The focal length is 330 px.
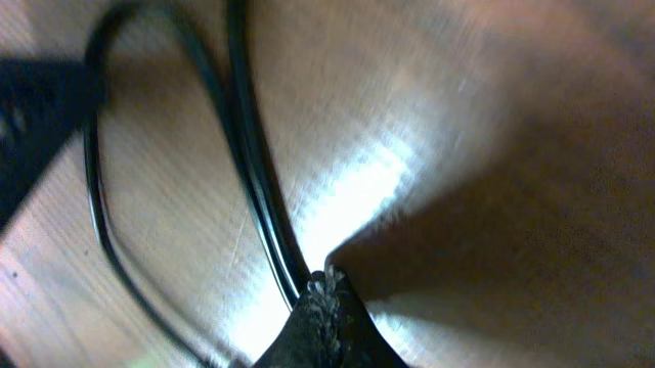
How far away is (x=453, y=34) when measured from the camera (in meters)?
0.06

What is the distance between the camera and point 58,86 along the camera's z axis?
101mm

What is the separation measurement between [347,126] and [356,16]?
0.077 ft

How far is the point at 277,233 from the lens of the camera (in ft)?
0.32

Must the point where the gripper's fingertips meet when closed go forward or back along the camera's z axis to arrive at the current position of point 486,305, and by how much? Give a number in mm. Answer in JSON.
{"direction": "back", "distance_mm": 17}

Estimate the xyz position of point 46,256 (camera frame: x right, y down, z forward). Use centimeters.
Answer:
(-14.8, 3.9, 17.5)

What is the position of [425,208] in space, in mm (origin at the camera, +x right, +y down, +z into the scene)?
(23, 6, 77)

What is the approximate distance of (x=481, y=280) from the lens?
0.08m

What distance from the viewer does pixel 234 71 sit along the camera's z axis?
87mm

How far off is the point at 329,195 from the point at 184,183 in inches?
2.06

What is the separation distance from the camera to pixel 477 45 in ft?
0.20

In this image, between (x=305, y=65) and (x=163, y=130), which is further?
(x=163, y=130)

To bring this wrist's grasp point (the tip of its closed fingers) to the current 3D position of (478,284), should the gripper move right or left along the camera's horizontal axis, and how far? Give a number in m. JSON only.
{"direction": "right", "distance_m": 0.036}

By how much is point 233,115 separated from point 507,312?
84mm

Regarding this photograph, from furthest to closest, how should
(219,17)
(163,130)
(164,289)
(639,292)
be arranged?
(164,289)
(163,130)
(219,17)
(639,292)

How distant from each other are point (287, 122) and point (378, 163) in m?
0.03

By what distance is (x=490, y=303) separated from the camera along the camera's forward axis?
0.252ft

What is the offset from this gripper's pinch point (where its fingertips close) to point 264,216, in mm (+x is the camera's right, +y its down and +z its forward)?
(-17, -25, 3)

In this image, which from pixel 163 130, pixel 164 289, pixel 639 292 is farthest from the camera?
pixel 164 289

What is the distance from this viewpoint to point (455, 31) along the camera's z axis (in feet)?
0.21

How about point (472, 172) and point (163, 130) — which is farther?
point (163, 130)

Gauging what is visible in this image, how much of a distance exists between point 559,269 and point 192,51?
10.3cm

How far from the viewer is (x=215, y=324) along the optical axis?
12.7 cm

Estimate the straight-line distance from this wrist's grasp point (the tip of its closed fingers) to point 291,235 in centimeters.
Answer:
2.2

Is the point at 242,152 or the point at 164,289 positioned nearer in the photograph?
the point at 242,152

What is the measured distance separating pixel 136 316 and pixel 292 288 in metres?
0.10

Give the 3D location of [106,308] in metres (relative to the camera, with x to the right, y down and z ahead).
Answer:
(-0.107, 0.062, 0.162)
